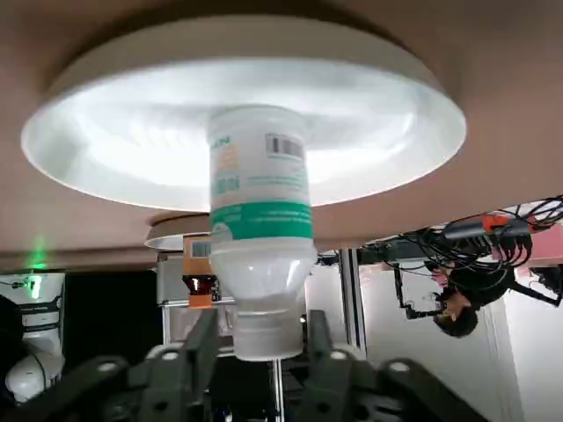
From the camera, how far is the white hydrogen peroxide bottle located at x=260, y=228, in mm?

Depth: 131 millimeters.

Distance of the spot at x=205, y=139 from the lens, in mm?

Maybe 165 millimeters.

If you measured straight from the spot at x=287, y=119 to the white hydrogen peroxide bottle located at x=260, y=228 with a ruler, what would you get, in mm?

Estimated: 47 millimeters.

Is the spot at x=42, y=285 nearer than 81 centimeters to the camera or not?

No.

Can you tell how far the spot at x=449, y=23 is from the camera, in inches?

It's roughly 3.9 inches from the lens.

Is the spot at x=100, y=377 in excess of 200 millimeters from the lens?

No.

